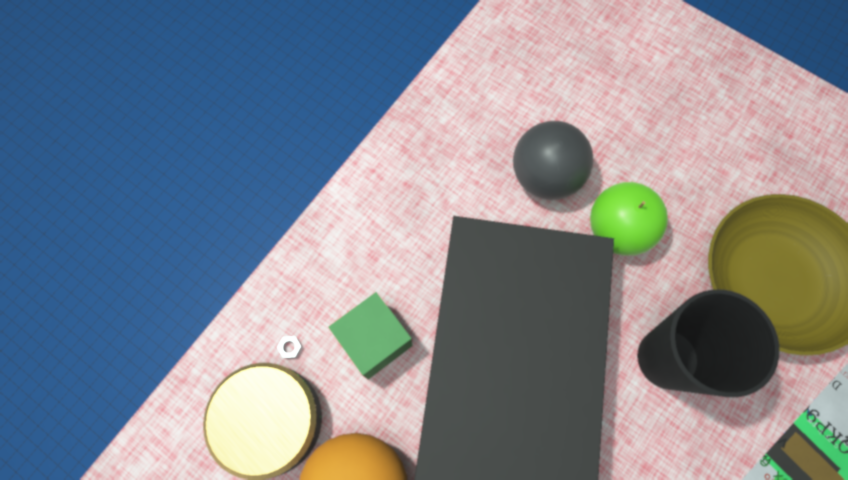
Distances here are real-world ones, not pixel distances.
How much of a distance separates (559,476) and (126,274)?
113.7 centimetres

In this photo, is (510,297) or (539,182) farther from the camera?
(539,182)

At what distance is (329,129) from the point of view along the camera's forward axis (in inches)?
54.88

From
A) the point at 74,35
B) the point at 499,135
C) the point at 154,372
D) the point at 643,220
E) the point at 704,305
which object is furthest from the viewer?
the point at 74,35

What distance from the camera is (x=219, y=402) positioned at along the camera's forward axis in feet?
1.515

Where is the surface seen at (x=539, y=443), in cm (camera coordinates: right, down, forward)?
(8.1, 14.3, 43.2)

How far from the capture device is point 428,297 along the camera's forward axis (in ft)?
1.705

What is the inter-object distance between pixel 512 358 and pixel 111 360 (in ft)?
3.515

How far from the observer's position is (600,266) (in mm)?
469

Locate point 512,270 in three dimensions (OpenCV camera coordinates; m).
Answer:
(0.067, 0.023, 0.468)

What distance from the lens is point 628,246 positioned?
0.489 m

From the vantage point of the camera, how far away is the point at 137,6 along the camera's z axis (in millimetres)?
1495

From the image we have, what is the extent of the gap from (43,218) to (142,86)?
0.367 m

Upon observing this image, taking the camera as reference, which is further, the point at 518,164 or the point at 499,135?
the point at 499,135

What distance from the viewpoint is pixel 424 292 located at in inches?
20.51

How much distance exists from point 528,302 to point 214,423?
9.86 inches

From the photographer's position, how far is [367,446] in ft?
1.409

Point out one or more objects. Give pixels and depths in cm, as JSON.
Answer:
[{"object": "bowl", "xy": [787, 268], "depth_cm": 52.0}, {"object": "nut", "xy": [285, 342], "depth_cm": 50.4}]
